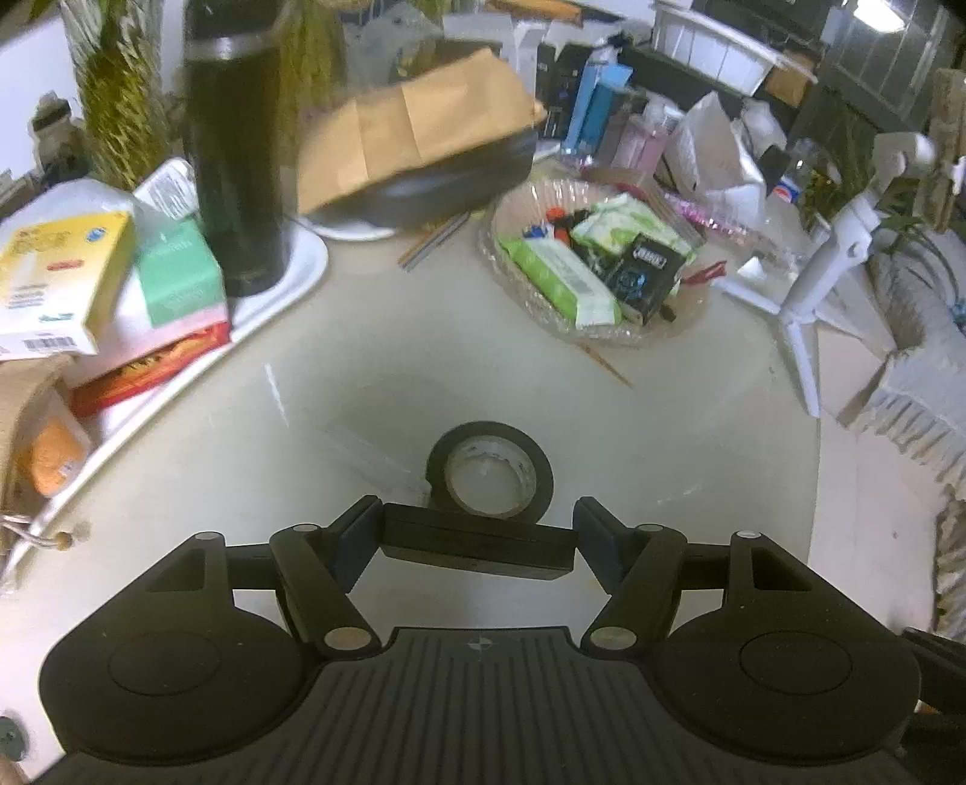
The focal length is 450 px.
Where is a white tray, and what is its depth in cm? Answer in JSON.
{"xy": [108, 429], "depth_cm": 22.1}
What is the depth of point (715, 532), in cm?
27.3
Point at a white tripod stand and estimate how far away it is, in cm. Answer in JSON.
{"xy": [800, 304], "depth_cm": 38.5}
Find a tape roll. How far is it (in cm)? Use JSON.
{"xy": [468, 442], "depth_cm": 25.8}
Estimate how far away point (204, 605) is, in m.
0.060
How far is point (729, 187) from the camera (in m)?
0.459
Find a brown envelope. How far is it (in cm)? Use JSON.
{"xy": [457, 107], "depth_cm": 30.8}
